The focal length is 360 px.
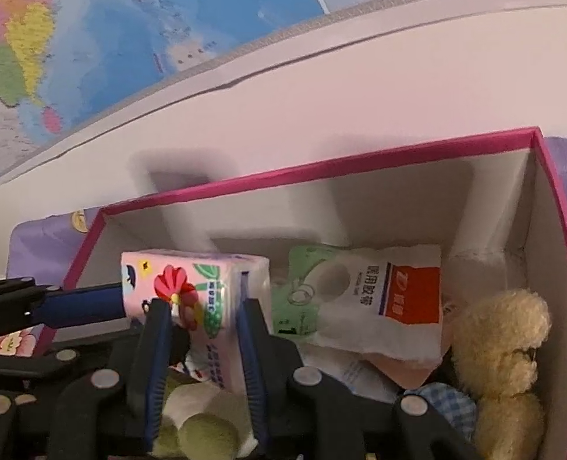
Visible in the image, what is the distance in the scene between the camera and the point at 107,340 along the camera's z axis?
11.2 cm

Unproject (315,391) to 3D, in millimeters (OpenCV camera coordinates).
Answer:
(9, 36, 76)

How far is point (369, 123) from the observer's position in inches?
8.38

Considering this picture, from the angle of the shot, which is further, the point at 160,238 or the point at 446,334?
the point at 160,238

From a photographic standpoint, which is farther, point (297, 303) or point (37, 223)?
point (37, 223)

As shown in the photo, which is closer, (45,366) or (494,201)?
(45,366)

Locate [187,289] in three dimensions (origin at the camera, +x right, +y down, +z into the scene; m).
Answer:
(-0.036, 0.023, 0.132)

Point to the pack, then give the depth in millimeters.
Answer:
[196, 292], 129 millimeters

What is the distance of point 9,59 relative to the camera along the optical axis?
0.740 feet

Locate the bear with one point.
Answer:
(502, 350)

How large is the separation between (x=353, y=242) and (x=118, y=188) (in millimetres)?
261

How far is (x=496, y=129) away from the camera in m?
0.18

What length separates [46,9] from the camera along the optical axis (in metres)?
0.18

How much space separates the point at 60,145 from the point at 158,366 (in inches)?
12.81

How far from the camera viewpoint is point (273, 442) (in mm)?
68

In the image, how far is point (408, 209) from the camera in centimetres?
17.7

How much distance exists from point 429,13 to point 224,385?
0.638 ft

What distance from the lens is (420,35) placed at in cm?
15.8

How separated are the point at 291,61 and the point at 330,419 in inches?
7.26
